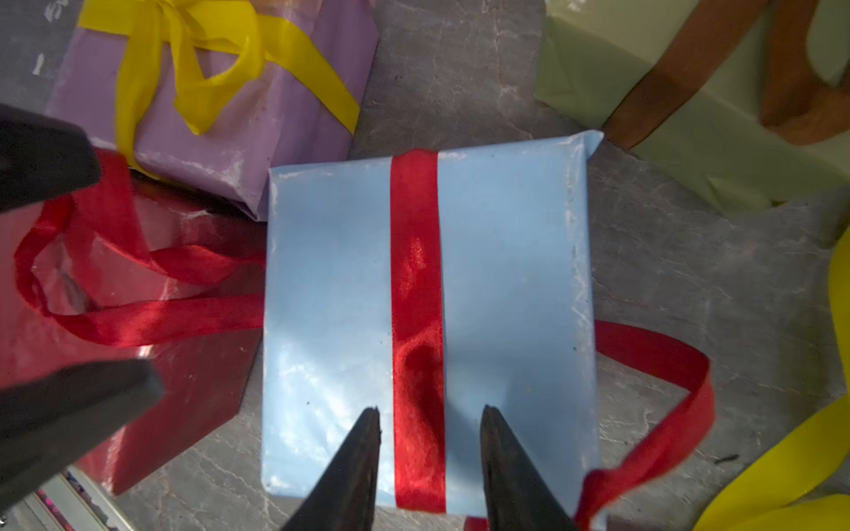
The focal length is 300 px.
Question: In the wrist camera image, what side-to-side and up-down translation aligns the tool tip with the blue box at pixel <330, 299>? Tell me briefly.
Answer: Roughly 0.040 metres to the left and 0.020 metres up.

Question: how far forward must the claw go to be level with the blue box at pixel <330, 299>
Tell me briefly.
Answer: 0.038 metres or so.

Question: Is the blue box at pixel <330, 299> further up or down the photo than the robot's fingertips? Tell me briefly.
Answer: In the photo, the blue box at pixel <330, 299> appears further up.

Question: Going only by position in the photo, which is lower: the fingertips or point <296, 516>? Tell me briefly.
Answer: Point <296, 516> is lower in the photo.

